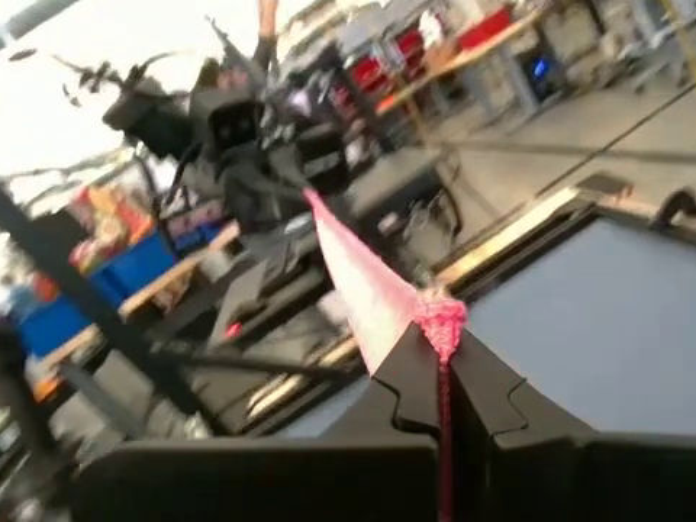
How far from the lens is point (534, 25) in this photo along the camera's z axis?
410.7cm

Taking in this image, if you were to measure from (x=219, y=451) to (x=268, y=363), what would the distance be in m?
0.740

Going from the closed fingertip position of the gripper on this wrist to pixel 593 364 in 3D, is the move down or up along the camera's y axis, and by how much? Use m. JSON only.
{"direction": "down", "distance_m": 0.097}

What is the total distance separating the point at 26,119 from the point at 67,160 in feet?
1.214

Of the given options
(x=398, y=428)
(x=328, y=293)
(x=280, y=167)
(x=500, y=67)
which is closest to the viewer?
(x=398, y=428)

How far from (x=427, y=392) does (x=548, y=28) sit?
5042 millimetres

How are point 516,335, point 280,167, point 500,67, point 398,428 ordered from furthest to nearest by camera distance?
point 500,67, point 516,335, point 280,167, point 398,428

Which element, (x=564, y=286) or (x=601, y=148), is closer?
(x=564, y=286)

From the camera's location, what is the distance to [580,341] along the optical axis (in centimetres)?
53.9

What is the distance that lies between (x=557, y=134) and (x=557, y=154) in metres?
0.405

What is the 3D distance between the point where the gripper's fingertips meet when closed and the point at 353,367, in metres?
0.673

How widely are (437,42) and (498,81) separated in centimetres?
74.9

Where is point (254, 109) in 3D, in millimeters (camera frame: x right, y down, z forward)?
(-80, -132, 414)

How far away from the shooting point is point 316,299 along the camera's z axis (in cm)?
114.3

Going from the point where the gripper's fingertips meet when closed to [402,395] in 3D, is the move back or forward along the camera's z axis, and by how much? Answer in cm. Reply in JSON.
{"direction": "back", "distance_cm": 3.9}

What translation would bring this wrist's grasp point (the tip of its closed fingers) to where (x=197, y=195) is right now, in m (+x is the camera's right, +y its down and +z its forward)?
(-0.142, -0.073, 0.287)

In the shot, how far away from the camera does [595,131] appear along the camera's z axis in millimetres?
3065

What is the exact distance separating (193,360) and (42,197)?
3.754m

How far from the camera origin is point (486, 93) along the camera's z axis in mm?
4664

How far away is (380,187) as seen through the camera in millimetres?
1204

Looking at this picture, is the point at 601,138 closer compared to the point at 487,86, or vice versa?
the point at 601,138

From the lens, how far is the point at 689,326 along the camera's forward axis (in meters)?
0.464

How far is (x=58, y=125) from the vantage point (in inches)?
148.74

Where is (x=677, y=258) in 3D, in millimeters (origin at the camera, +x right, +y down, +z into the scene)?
(415, -3, 553)

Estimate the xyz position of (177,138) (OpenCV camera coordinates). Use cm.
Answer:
(-15.1, -10.9, 43.0)

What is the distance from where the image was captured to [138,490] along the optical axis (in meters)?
0.036

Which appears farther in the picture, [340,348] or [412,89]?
[412,89]
